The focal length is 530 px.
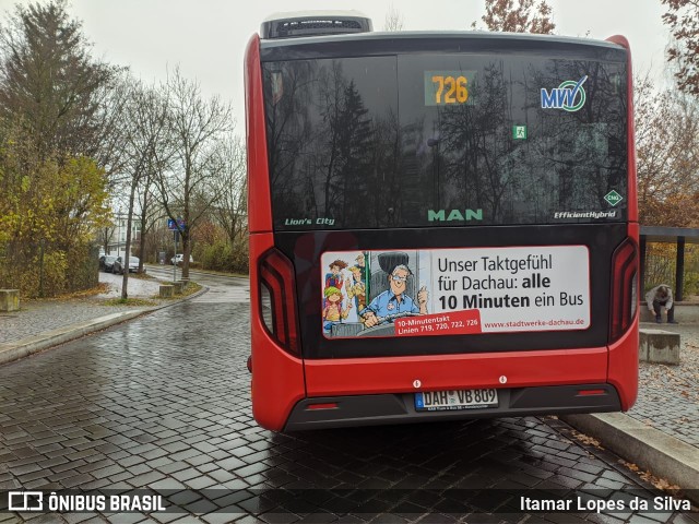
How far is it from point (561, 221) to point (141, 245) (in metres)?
37.0

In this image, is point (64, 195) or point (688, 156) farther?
point (688, 156)

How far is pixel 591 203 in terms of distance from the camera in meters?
3.55

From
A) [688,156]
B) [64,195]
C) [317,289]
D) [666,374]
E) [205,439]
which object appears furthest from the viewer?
[688,156]

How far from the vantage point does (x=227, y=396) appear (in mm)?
6258

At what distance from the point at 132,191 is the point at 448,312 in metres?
15.8

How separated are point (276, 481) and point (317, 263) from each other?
167cm

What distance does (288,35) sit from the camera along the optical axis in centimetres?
439

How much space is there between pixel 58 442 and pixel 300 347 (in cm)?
279

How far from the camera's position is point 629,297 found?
3590 millimetres

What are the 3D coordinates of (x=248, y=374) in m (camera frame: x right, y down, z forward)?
(-1.40, 1.57, 7.40)

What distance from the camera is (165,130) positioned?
23719 millimetres

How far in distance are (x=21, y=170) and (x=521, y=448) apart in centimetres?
1924

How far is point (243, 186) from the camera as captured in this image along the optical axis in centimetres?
3897

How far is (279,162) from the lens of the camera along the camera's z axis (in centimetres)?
341

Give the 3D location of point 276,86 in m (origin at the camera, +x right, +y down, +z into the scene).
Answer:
(-0.47, -1.13, 3.44)

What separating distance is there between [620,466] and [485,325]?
1782mm

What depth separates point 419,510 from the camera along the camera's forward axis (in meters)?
3.35

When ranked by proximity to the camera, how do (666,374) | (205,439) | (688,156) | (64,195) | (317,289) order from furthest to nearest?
(688,156)
(64,195)
(666,374)
(205,439)
(317,289)

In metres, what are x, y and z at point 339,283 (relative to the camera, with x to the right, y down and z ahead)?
(-0.07, 0.14, 3.38)

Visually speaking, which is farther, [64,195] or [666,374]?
[64,195]

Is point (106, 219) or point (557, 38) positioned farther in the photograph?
point (106, 219)

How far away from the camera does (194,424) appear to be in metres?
5.21
